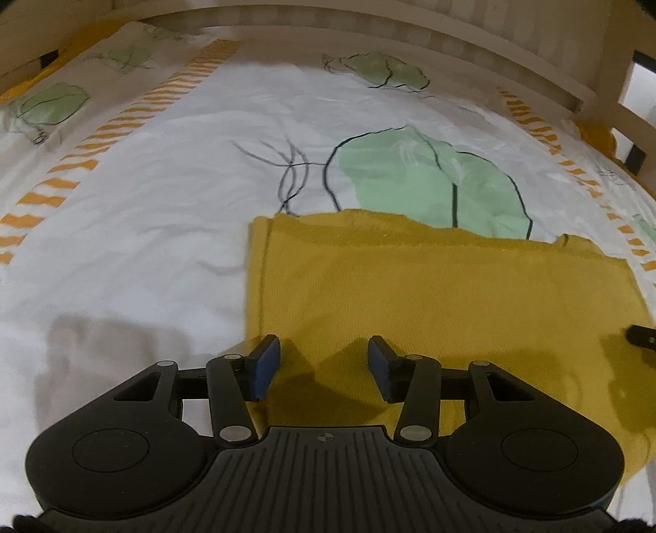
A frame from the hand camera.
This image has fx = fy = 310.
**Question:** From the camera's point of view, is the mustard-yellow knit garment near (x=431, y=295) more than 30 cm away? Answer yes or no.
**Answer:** no

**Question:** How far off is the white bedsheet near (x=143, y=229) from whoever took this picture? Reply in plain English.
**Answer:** 20.0 cm from the camera.

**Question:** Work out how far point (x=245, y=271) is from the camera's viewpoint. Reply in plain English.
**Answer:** The depth is 18.8 cm.

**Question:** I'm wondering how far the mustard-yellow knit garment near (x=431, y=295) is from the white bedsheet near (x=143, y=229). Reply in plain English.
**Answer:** They're about 20.9 cm apart.

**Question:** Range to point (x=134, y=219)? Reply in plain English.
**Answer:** Close to 20.5 cm.

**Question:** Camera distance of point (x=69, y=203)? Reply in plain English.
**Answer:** 20.8 cm or so.

